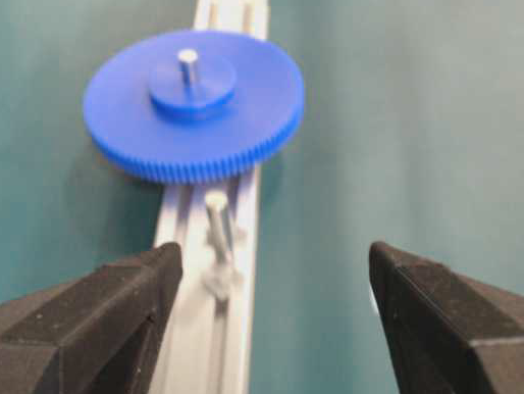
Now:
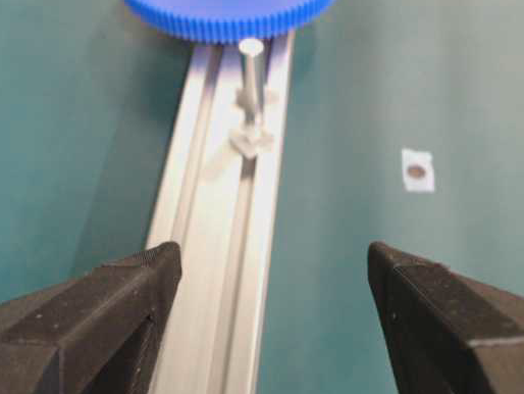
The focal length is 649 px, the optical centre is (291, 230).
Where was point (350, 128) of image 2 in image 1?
[319, 253]
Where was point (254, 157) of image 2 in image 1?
[226, 298]
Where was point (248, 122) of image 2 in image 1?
[218, 262]
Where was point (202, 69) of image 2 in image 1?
[173, 209]
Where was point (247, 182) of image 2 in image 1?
[221, 321]
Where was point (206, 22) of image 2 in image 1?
[174, 166]
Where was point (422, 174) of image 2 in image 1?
hidden
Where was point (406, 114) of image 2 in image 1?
[371, 235]
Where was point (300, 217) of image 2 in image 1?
[275, 350]
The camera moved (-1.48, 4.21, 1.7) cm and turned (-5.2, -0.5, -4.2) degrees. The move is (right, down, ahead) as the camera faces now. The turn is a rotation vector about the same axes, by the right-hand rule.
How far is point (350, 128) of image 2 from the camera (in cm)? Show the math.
In image 1: (319, 253)
Lens distortion: small
Without the rotation = (319, 253) rotated by (5.2, 0.5, 4.2) degrees = (325, 196)
Disparity in y = 196 - 128 = 68 px
Pixels from centre = 196 - 230 = -34 px
Depth = (focal length * move down - pixels from centre * move ahead) / disparity = (649 * 4.21 - (-34) * 1.7) / 68 = (2732.29 - (-57.8)) / 68 = 2790.09 / 68 = 41.0 cm
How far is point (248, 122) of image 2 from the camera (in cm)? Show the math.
In image 1: (218, 262)
Lens distortion: small
Without the rotation = (218, 262) rotated by (5.2, 0.5, 4.2) degrees = (224, 198)
Disparity in y = 198 - 122 = 76 px
Pixels from centre = 198 - 230 = -32 px
Depth = (focal length * move down - pixels from centre * move ahead) / disparity = (649 * 4.21 - (-32) * 1.7) / 76 = (2732.29 - (-54.4)) / 76 = 2786.69 / 76 = 36.7 cm
